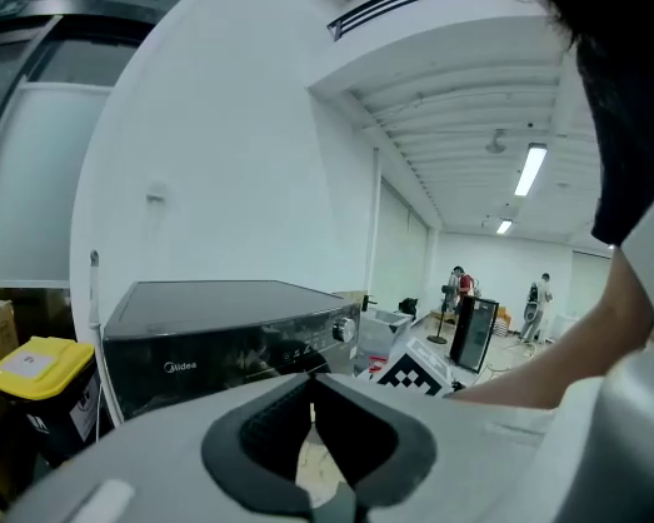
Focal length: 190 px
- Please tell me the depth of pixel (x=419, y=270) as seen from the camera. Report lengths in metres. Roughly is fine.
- 4.3 metres.
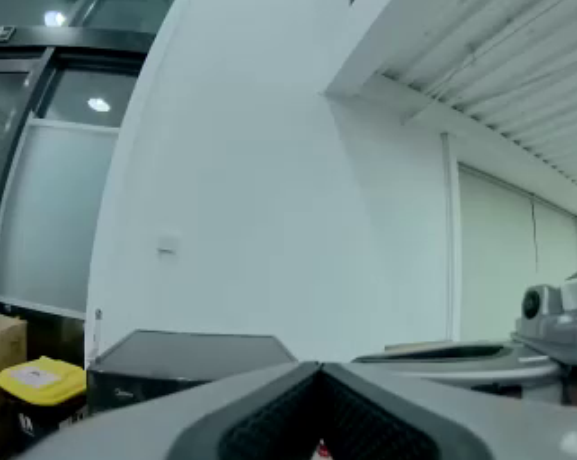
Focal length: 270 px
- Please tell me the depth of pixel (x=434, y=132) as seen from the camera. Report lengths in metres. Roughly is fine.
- 1.9 metres.
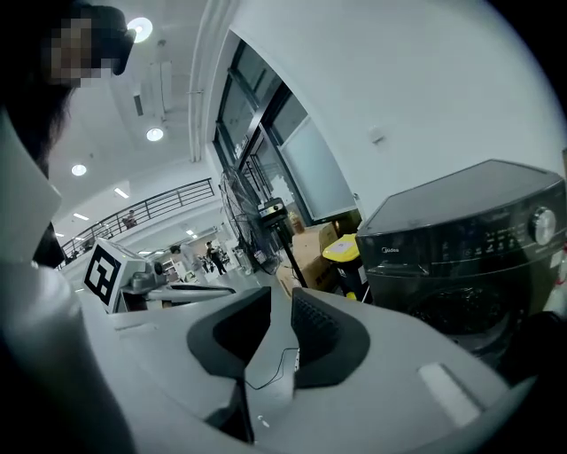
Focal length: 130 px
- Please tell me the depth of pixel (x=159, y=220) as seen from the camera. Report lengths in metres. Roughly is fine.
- 3.6 metres.
